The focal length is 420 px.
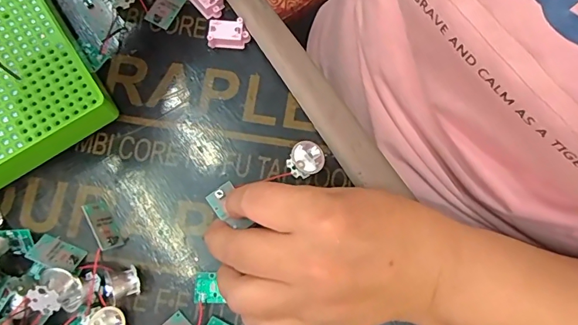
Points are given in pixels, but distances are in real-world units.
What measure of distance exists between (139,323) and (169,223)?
0.07m

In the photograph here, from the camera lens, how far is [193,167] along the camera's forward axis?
0.30 meters

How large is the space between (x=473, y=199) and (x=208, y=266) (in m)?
0.19

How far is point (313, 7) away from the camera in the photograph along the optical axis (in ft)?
2.06

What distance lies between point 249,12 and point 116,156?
0.466ft

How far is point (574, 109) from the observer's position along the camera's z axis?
0.567ft

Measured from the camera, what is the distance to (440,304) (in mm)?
232

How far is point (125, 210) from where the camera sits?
11.54 inches

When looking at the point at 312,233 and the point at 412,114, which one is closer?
the point at 312,233

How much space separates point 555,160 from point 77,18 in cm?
33.0

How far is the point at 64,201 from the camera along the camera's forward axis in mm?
294

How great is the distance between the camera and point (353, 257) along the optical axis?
0.22 metres

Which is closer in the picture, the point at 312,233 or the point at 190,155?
the point at 312,233

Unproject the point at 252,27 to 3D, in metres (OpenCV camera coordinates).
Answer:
(-0.026, -0.098, 0.307)

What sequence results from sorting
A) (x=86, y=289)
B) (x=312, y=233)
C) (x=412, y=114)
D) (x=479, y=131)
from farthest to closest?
(x=412, y=114) > (x=86, y=289) > (x=479, y=131) > (x=312, y=233)

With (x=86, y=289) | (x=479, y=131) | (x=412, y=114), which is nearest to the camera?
(x=479, y=131)

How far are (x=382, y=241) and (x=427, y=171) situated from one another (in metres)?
0.12

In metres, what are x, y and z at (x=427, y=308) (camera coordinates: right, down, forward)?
(0.078, 0.081, 0.235)

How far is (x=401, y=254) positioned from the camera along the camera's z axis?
0.750 ft

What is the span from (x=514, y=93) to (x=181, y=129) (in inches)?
8.41

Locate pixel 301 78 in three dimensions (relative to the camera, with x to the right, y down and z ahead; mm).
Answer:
(9, -60, 301)

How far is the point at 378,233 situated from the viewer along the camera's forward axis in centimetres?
22.5

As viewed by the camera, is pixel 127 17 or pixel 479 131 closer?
pixel 479 131
